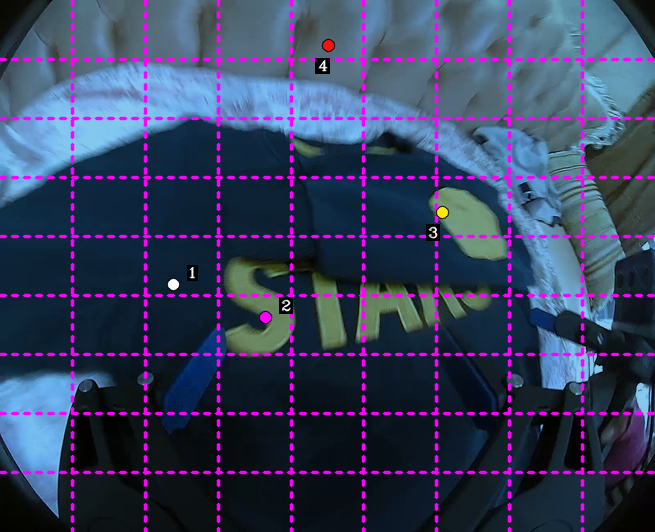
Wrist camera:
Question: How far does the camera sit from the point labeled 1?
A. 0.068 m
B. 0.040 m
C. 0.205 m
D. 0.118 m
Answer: D

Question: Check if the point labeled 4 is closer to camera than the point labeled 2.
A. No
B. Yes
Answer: A

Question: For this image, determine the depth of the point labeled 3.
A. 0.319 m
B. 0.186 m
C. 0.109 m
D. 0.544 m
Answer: B

